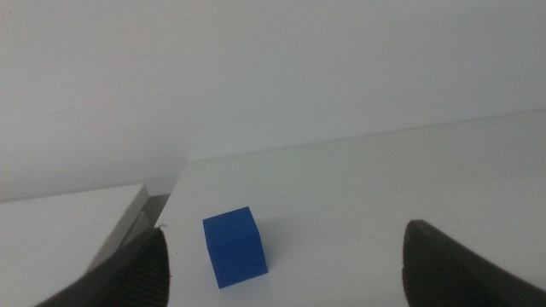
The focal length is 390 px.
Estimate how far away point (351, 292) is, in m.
0.346
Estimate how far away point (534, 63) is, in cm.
57.8
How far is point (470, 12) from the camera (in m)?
0.548
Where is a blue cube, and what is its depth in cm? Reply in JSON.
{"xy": [235, 246], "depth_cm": 35.8}
